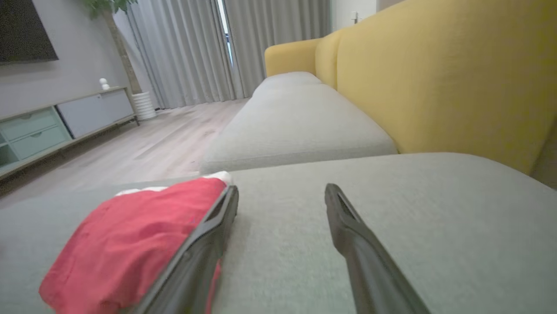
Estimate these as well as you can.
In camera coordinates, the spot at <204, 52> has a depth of 3.2 m.
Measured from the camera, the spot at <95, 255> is 0.2 m away.
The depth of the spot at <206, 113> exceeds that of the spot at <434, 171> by 2.5 m.
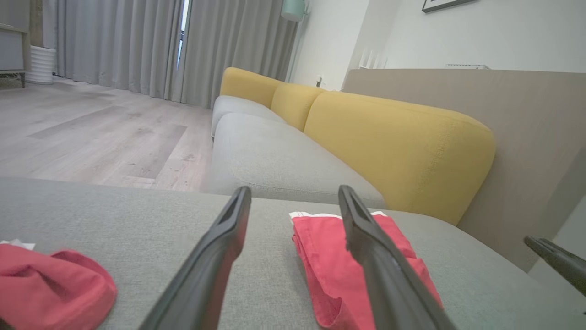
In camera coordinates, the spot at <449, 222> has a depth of 0.8 m.
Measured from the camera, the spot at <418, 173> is 0.7 m away.
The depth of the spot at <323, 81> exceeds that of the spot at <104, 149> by 1.0 m.
